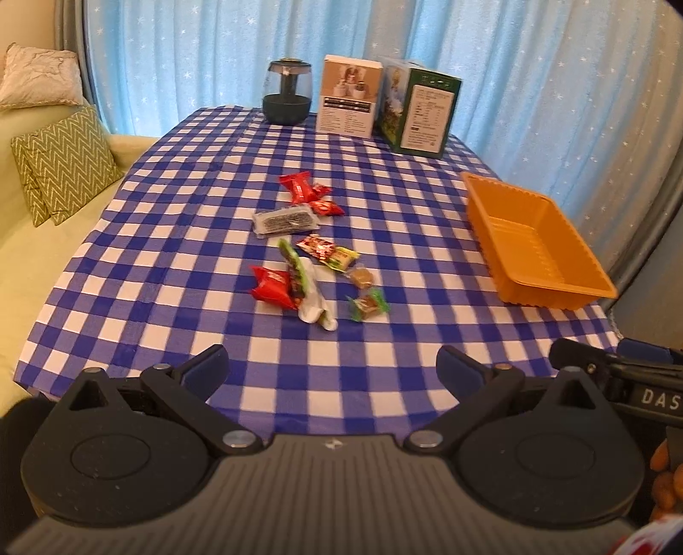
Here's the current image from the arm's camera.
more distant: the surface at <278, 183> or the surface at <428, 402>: surface at <278, 183>
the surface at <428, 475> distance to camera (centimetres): 4.8
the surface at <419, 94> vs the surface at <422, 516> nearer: surface at <422, 516>
